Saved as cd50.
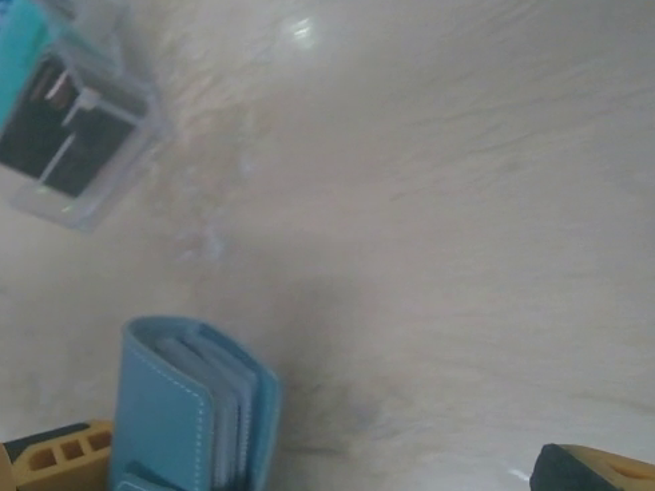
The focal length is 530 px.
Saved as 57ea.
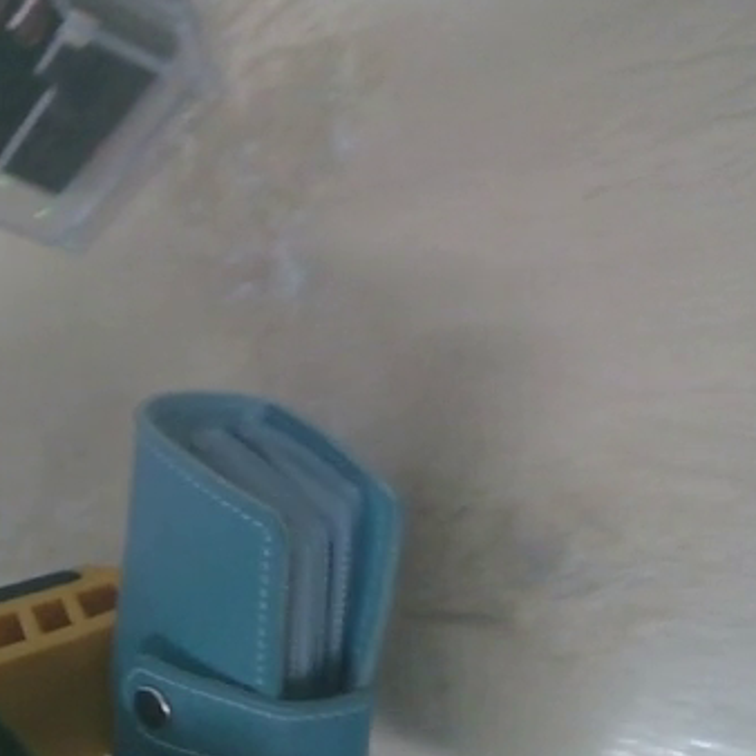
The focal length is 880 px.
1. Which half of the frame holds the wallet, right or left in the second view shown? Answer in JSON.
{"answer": "left"}
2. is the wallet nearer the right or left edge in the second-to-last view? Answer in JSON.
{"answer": "left"}
